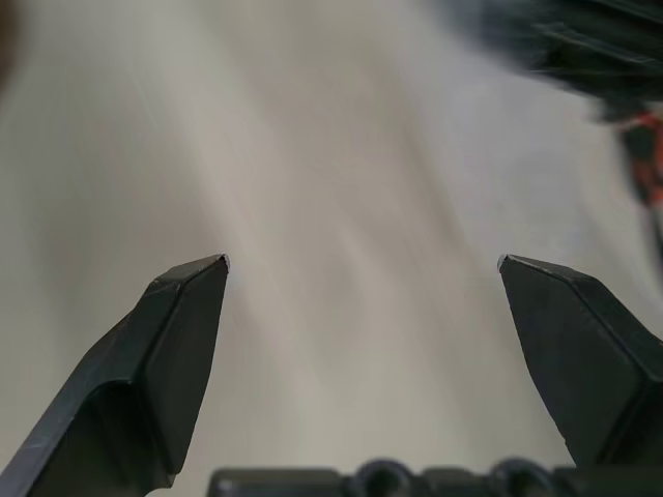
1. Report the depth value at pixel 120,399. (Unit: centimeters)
Maybe 6.0 cm.
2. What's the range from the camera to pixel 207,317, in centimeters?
8.3 cm or so.
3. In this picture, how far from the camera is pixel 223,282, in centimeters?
Somewhere near 9.7 cm.
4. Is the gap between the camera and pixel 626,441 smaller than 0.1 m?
yes
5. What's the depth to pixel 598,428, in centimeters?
6.6 cm, roughly.
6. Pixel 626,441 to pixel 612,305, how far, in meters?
Around 0.022 m, point to point.
